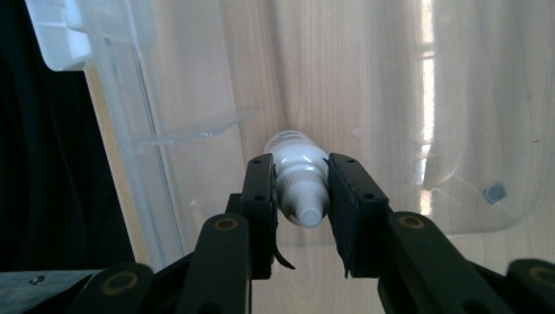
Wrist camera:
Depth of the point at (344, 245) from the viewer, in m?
Looks like 0.08 m.
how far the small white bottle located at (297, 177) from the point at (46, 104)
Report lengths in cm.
Just about 19 cm.
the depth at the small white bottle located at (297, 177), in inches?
Close to 4 in.
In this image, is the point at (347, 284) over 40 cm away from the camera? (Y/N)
N
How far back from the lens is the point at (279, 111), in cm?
I'd say 17 cm.
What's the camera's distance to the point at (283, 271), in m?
That's 0.19 m.
